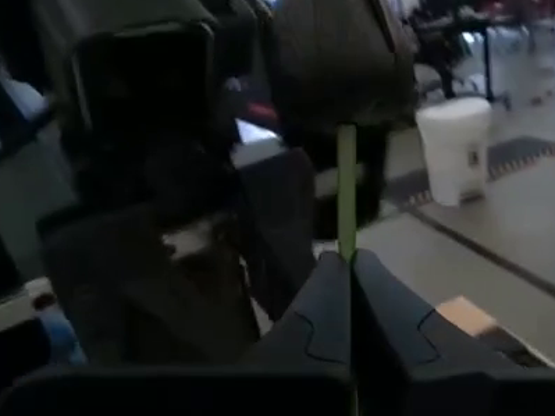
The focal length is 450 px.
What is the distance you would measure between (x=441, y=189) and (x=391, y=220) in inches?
15.56

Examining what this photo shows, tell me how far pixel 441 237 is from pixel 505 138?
169.3 cm

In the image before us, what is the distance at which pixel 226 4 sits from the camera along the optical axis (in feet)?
0.516

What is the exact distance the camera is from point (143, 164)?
0.160 meters

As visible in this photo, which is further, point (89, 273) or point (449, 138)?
point (449, 138)

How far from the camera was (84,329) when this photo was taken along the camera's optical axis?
0.459 ft

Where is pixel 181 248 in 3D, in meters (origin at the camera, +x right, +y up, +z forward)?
(-0.033, -0.014, 0.158)

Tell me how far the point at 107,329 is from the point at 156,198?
0.045 m

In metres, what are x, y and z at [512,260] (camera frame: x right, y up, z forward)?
(1.202, -0.271, 2.235)

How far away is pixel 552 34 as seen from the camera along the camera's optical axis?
493.1cm

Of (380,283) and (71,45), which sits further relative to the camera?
(71,45)

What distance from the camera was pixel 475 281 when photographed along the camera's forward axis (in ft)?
7.089

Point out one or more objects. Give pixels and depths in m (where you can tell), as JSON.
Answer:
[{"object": "blackish bud", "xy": [335, 38]}, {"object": "stem", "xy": [347, 242], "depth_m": 0.109}]

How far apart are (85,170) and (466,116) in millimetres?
2801

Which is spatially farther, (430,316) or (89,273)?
(89,273)

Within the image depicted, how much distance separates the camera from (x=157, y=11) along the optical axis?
0.139 meters

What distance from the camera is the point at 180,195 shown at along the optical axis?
0.163 metres

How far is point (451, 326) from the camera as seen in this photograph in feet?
0.225
